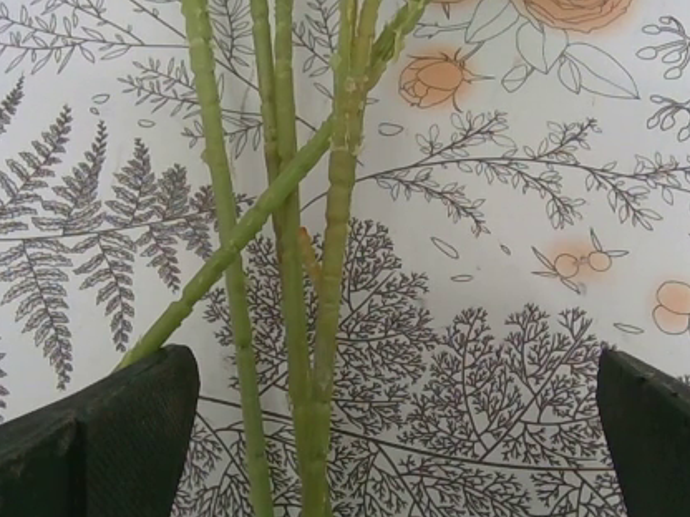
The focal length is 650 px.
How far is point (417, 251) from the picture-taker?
0.179 m

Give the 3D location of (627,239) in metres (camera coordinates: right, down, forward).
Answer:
(0.078, -0.005, 0.174)

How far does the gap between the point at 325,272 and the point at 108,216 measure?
0.214 ft

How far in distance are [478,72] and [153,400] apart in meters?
0.131

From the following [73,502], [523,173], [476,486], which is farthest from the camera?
[523,173]

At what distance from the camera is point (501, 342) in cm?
16.9

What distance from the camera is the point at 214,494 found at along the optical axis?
0.165 meters

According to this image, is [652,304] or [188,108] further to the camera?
[188,108]

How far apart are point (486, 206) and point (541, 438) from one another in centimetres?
6.4

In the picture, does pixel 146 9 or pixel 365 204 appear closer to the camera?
pixel 365 204

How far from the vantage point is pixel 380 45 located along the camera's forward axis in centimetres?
19.3

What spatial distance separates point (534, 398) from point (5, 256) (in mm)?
152

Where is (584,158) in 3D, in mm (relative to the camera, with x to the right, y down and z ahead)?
(68, -29, 182)

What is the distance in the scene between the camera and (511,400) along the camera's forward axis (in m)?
0.165

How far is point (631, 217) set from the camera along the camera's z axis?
0.576 feet

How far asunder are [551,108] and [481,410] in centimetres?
9.0

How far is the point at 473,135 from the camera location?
7.36 inches

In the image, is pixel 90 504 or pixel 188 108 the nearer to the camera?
pixel 90 504

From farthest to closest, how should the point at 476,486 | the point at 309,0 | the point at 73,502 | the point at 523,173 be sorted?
the point at 309,0 → the point at 523,173 → the point at 476,486 → the point at 73,502

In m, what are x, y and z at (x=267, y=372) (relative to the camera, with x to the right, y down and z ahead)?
(-0.020, 0.030, 0.173)

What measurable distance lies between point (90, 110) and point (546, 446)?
162 mm

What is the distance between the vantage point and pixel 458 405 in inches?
6.52

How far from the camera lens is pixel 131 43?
0.676 feet
